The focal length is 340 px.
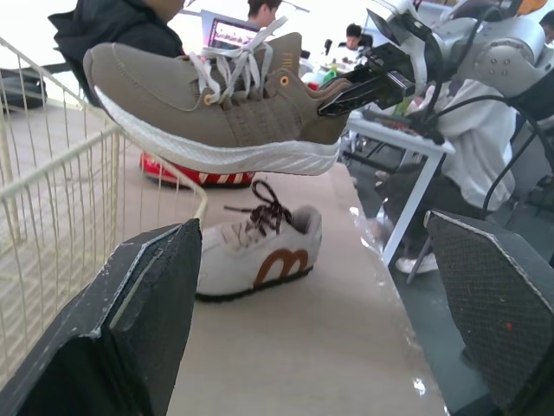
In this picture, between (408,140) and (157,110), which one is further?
(408,140)

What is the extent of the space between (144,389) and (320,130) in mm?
313

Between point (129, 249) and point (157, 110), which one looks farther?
point (157, 110)

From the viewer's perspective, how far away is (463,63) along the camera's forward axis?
1.108 ft

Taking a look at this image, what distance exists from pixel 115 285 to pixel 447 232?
0.082 meters

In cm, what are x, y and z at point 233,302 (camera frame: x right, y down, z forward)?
(-4.2, 8.7, 31.0)

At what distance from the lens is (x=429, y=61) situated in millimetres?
325

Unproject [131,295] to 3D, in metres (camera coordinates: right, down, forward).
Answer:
(-0.027, 0.016, 0.062)

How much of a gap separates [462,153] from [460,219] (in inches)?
61.61

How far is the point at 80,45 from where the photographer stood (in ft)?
2.789

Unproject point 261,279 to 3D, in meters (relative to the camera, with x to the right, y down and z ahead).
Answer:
(-0.016, 0.067, 0.312)

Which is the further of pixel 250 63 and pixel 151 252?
pixel 250 63

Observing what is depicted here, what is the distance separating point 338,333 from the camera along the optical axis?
30.6 cm

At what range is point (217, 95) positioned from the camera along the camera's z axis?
0.276 m

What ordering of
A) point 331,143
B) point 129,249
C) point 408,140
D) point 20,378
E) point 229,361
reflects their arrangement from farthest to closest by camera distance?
point 408,140 > point 331,143 > point 229,361 > point 129,249 > point 20,378

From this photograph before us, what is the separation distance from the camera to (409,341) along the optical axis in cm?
31.5

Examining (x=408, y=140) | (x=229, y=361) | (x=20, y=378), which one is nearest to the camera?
(x=20, y=378)

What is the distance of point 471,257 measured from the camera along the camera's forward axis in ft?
0.263

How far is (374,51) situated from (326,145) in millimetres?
100

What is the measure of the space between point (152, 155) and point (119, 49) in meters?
0.079

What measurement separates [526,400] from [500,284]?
0.021 meters

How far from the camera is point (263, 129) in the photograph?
305mm

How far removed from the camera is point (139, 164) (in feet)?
1.600
